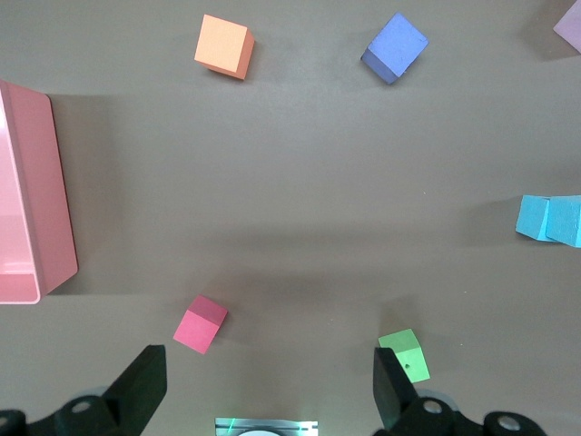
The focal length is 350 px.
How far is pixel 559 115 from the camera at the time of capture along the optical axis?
1.735ft

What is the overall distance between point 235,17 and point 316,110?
0.180 m

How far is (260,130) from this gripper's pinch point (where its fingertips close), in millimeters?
440

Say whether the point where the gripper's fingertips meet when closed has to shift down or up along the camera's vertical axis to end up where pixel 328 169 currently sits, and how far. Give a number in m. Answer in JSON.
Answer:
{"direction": "up", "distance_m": 0.146}

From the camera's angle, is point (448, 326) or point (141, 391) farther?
point (448, 326)

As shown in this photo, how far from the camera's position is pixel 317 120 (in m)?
0.545

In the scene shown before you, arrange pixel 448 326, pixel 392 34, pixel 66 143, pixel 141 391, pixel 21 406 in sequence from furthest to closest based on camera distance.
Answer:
1. pixel 21 406
2. pixel 448 326
3. pixel 66 143
4. pixel 392 34
5. pixel 141 391

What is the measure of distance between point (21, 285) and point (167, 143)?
333 mm

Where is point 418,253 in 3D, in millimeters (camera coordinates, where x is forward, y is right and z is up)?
(584, 207, -53)

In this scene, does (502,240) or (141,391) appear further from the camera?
(502,240)

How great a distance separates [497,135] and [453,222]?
0.483ft

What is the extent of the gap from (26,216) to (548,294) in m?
0.826

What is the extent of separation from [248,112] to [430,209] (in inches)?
12.95

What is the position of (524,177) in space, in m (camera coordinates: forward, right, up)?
(0.551, 0.365, 0.070)

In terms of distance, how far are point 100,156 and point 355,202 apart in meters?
0.421

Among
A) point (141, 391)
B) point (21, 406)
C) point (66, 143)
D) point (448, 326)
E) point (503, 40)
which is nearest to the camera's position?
point (141, 391)

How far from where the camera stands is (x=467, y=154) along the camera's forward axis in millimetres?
547

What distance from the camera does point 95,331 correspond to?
25.09 inches

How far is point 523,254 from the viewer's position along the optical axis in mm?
577

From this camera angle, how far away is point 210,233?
0.590 m

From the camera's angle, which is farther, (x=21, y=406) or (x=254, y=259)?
(x=21, y=406)

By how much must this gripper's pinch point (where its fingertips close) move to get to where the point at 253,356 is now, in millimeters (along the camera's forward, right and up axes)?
(471, -61, -181)

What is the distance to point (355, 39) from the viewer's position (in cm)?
51.8

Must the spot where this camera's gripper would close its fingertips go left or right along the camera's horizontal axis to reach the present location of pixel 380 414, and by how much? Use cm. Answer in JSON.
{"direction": "right", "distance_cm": 4.5}

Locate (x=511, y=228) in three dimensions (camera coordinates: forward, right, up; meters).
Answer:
(0.569, 0.356, -0.010)

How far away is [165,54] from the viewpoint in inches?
20.95

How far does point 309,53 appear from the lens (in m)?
0.524
